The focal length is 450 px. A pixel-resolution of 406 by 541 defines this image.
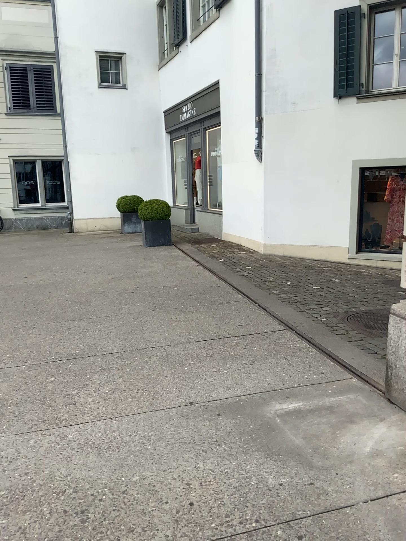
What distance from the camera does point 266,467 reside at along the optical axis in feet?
7.38

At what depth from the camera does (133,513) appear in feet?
6.52

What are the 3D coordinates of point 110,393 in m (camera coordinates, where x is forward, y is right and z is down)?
(3.14, -0.64, 0.90)

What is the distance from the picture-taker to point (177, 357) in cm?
372

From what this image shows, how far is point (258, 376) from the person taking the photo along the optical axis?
3287 mm

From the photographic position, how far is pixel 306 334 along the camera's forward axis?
159 inches

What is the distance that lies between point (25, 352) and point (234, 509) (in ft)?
8.64

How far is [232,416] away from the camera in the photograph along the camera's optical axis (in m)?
2.76

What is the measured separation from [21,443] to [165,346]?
159 cm

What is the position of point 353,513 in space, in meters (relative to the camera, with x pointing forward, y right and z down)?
(1.91, 0.64, 1.06)

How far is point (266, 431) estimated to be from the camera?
2574 mm

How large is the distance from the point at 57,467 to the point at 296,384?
5.31 feet

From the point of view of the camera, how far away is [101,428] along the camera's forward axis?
2.68m

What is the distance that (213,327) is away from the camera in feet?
14.4

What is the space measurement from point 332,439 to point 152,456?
0.97 m

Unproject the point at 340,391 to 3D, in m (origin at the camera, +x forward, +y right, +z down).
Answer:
(2.99, 0.92, 0.84)
